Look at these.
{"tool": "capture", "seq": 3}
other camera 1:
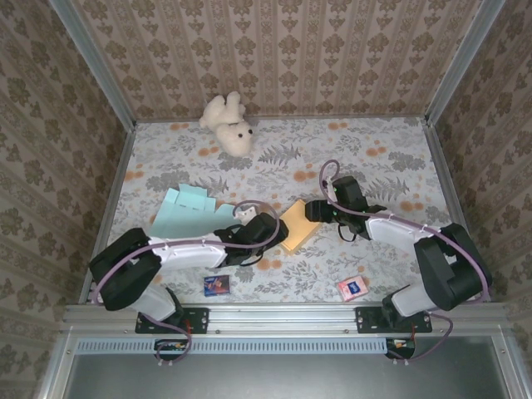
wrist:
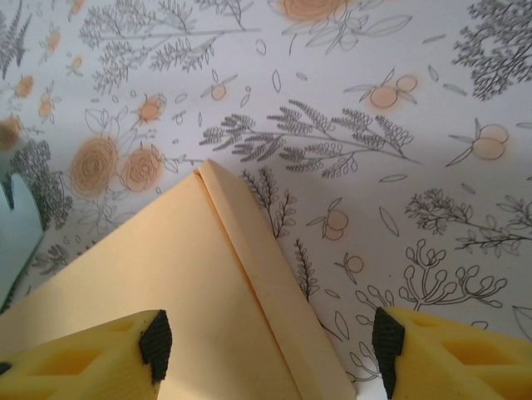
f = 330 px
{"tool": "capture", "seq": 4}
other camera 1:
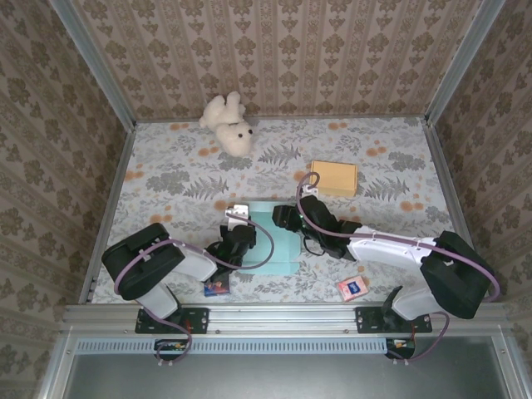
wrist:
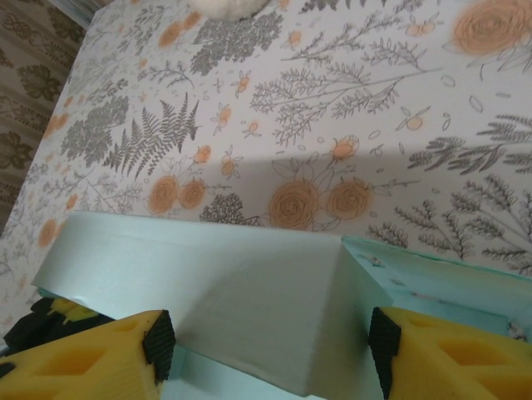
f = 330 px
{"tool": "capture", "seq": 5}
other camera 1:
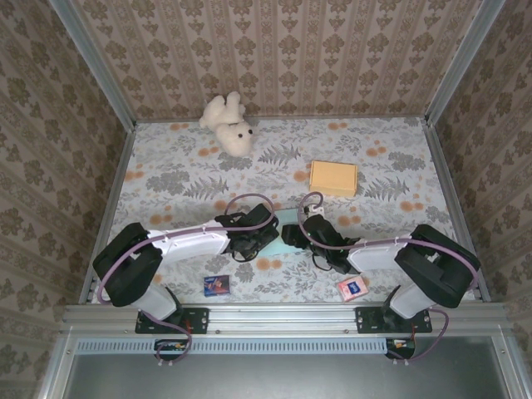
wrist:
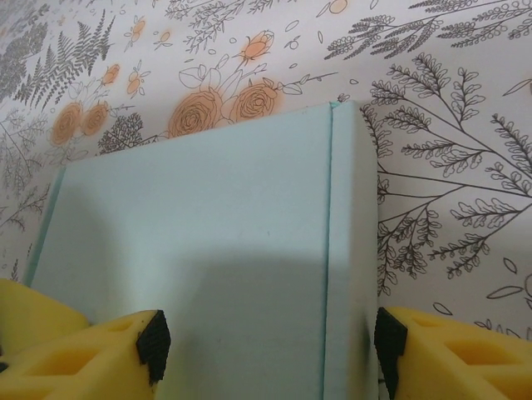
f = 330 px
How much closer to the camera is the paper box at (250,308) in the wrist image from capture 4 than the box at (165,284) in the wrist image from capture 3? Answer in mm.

36 millimetres.

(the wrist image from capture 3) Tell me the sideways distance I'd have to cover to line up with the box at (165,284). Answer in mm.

Left by 40 millimetres.

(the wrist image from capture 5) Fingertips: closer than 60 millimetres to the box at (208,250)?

Yes.

